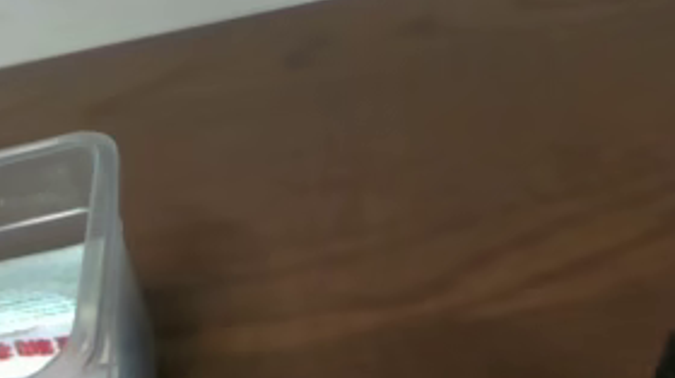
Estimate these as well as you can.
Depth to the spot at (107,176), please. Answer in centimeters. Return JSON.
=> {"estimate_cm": 28.6}
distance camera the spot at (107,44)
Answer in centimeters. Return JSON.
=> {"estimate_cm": 59.9}
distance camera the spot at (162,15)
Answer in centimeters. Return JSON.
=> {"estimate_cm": 59.3}
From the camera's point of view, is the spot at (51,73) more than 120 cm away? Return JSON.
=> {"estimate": false}
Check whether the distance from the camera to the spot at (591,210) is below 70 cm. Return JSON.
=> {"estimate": true}
